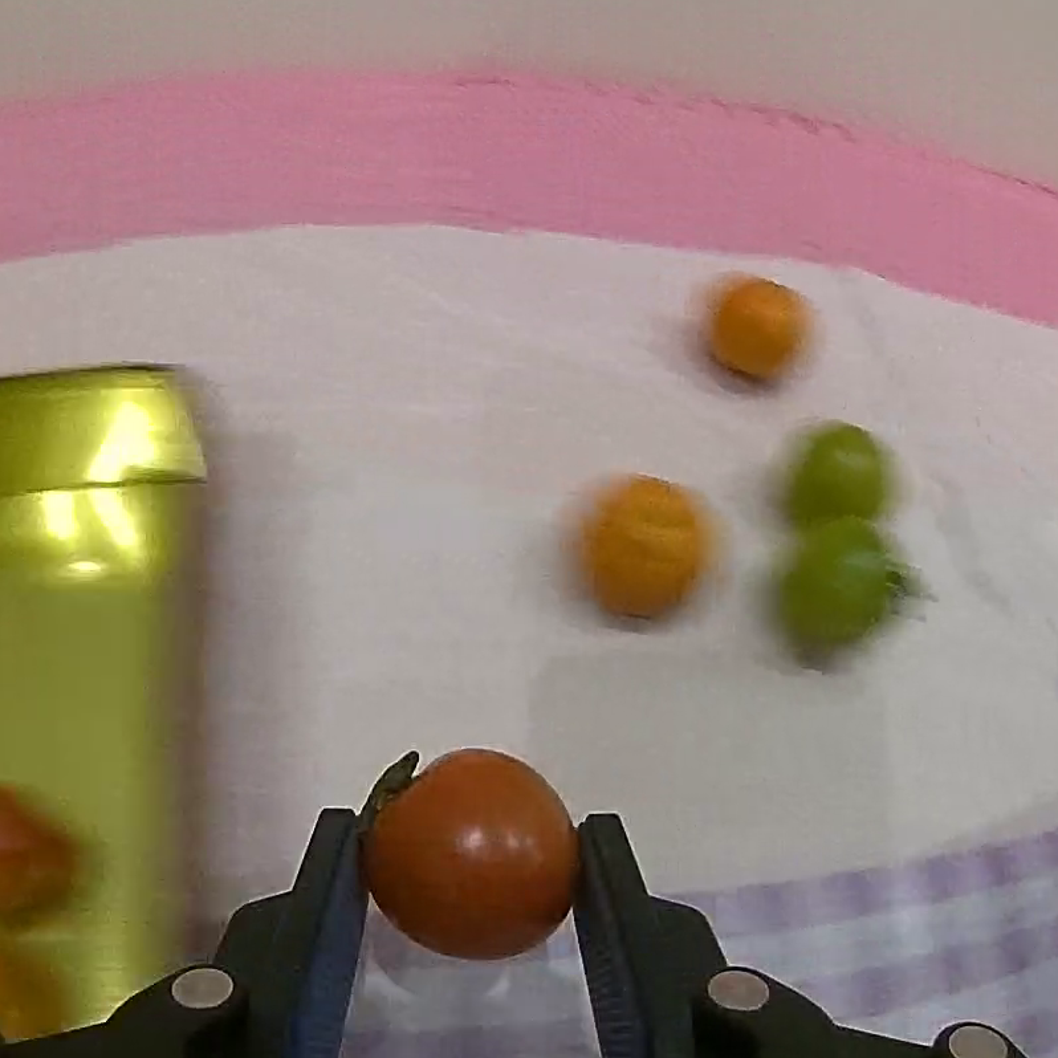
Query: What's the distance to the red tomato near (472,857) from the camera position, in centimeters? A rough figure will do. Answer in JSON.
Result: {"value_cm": 10}
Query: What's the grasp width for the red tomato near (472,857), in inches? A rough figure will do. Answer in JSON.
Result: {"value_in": 1}
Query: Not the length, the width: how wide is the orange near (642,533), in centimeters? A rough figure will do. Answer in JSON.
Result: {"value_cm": 3}
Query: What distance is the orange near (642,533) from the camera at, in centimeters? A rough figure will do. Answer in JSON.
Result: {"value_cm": 19}
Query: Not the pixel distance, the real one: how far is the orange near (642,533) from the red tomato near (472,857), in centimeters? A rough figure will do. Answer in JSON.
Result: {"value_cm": 11}
